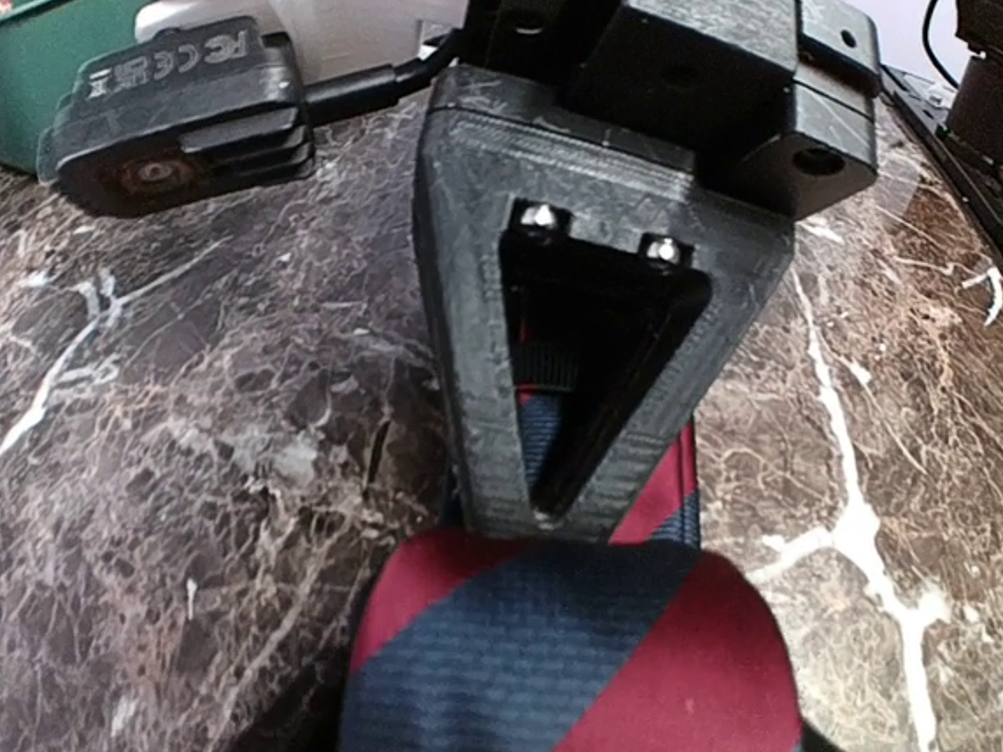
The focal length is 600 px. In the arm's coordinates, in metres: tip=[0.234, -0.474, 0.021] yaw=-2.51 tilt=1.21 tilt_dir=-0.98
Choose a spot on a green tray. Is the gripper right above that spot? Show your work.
Green tray: at (76, 6)
Spot straight below the gripper: (520, 686)
Error right in the image ≈ -0.190 m
Error up in the image ≈ 0.204 m
Image right, in the arm's axes = (cos(yaw), sin(yaw)) = (cos(-2.51), sin(-2.51)) = (-0.807, -0.590)
Image up, in the arm's axes = (-sin(yaw), cos(yaw)) = (0.590, -0.807)
Move = error right * image right + error up * image up = -0.190 * (-0.807, -0.590) + 0.204 * (0.590, -0.807) = (0.274, -0.053) m
New position = tip + move = (0.234, -0.474) + (0.274, -0.053) = (0.508, -0.527) m
Distance to move = sqrt(0.274^2 + (-0.053)^2) = 0.279 m
Lined up (within 0.02 m)? 0.279 >= 0.02, so no
